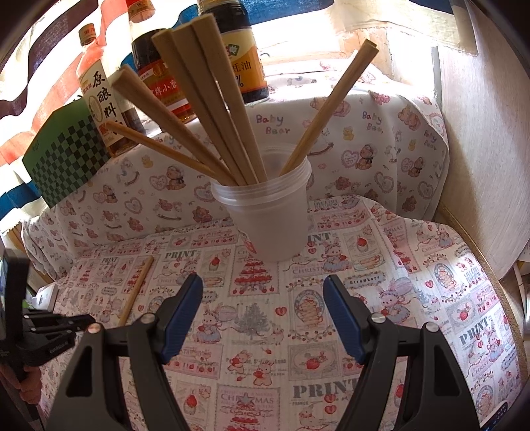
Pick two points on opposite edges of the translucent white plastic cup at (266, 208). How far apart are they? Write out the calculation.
Physical size ≈ 7.7 cm
Opposite edges: (237, 228), (306, 184)
Size in pixels = √((306 - 237)² + (228 - 184)²) = 82 px
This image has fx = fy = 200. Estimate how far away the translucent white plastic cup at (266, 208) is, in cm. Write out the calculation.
Depth = focal length × physical size / size in pixels = 200 × 7.7 / 82 = 18.8 cm
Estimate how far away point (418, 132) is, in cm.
20.4
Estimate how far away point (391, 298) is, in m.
0.152
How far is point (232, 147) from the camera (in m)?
0.108
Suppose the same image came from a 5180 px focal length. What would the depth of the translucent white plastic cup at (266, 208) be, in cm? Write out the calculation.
Depth = focal length × physical size / size in pixels = 5180 × 7.7 / 82 = 486.4 cm
